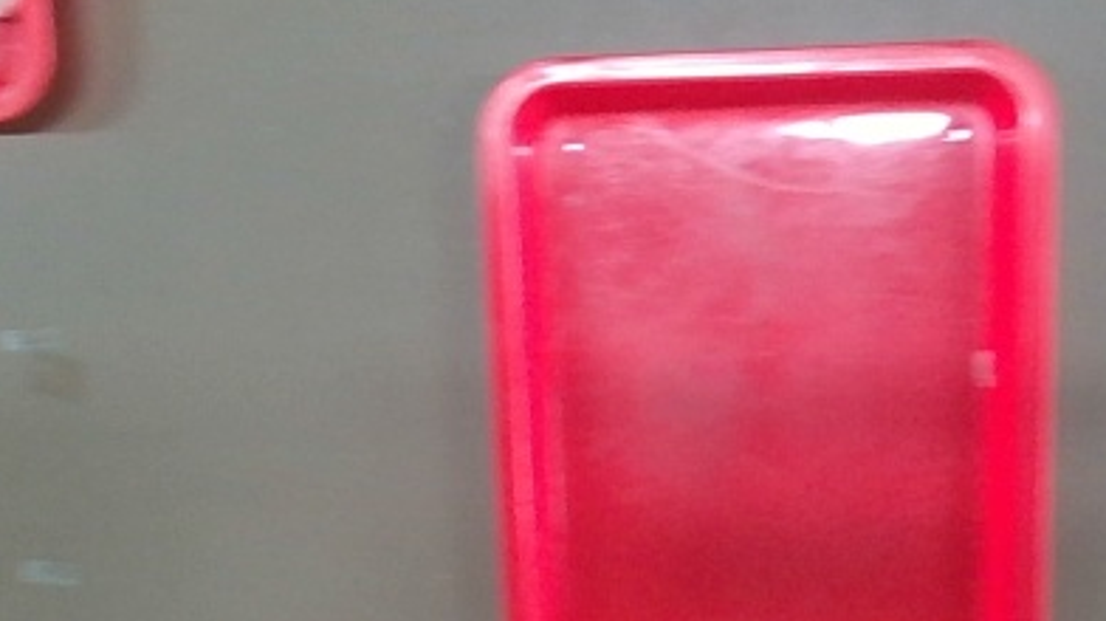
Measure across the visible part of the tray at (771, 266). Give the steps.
Physical size ~ 26.3 cm
Opposite edges: (495, 388), (1048, 388)
Apparent size = 1048 - 495 = 553 px
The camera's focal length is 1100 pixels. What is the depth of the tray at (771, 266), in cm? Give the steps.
Depth = focal length * physical size / apparent size = 1100 * 26.3 / 553 = 52.3 cm
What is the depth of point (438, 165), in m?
0.550
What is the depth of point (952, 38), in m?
0.515
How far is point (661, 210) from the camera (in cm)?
53.9
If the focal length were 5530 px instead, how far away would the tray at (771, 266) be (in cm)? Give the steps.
Depth = focal length * physical size / apparent size = 5530 * 26.3 / 553 = 263.0 cm
